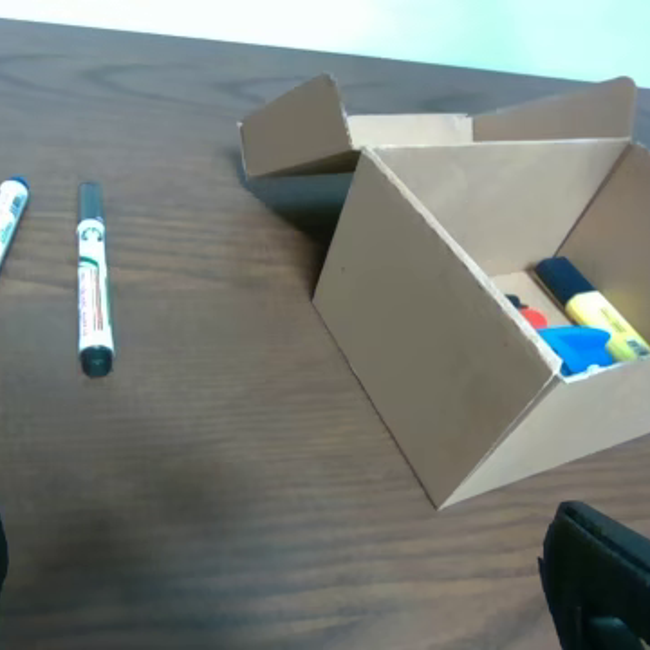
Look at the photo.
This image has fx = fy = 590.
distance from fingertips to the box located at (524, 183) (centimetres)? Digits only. 29.6
